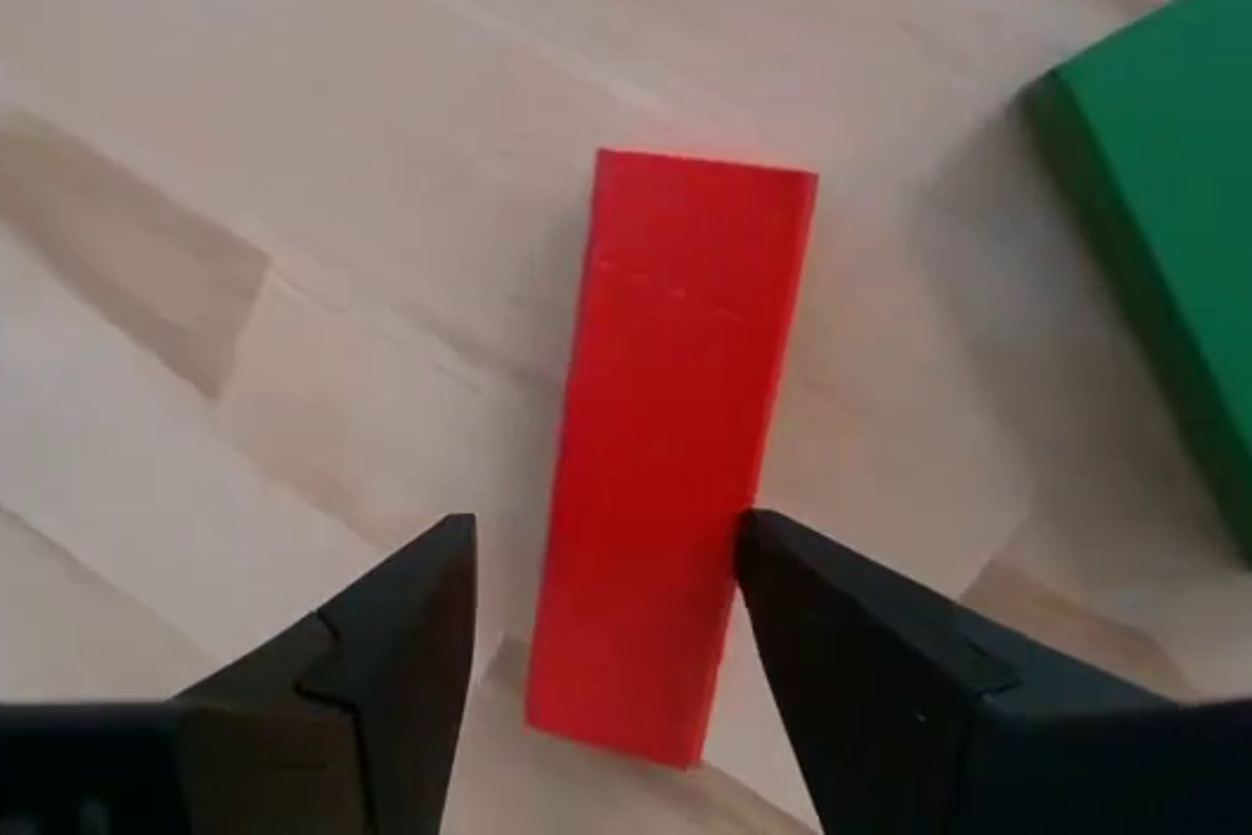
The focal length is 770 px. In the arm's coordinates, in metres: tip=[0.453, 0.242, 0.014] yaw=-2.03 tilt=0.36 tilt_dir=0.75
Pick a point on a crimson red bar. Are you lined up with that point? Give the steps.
Crimson red bar: pixel (682, 434)
Where the gripper would land: (628, 535)
Error right in the image ≈ 0.007 m
Error up in the image ≈ 0.016 m
Image right, in the arm's axes = (cos(yaw), sin(yaw)) = (cos(-2.03), sin(-2.03)) = (-0.443, -0.896)
Image up, in the arm's axes = (-sin(yaw), cos(yaw)) = (0.896, -0.443)
Move = error right × image right + error up × image up = 0.007 × (-0.443, -0.896) + 0.016 × (0.896, -0.443) = (0.011, -0.013) m
Goal = tip + move = (0.453, 0.242) + (0.011, -0.013) = (0.464, 0.229) m
Length of the move = √(0.011² + (-0.013)²) = 0.017 m
Lined up (within 0.02 m)? 0.017 < 0.02, so yes
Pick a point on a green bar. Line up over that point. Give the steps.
Green bar: pixel (1198, 268)
Where the gripper would land: (628, 535)
Error right in the image ≈ 0.065 m
Error up in the image ≈ 0.039 m
Image right, in the arm's axes = (cos(yaw), sin(yaw)) = (cos(-2.03), sin(-2.03)) = (-0.443, -0.896)
Image up, in the arm's axes = (-sin(yaw), cos(yaw)) = (0.896, -0.443)
Move = error right × image right + error up × image up = 0.065 × (-0.443, -0.896) + 0.039 × (0.896, -0.443) = (0.006, -0.076) m
Goal = tip + move = (0.453, 0.242) + (0.006, -0.076) = (0.459, 0.166) m
Length of the move = √(0.006² + (-0.076)²) = 0.076 m
Lined up before moving (within 0.02 m)? 0.076 ≥ 0.02, so no
